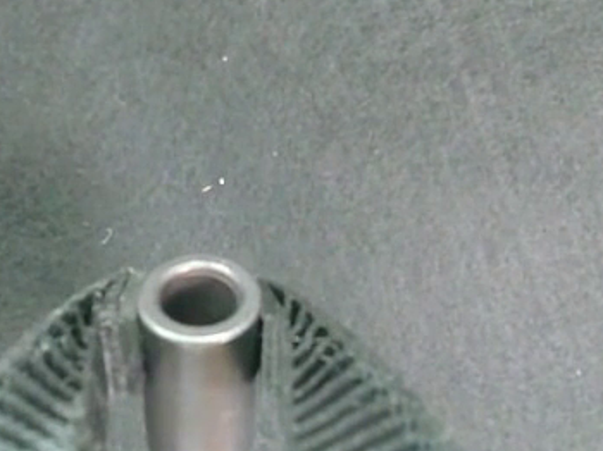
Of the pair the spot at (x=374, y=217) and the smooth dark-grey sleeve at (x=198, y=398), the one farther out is the spot at (x=374, y=217).
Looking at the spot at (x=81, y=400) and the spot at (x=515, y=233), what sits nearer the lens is the spot at (x=81, y=400).
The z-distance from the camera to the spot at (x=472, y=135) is 0.19 m.
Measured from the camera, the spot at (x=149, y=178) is 0.18 m away.
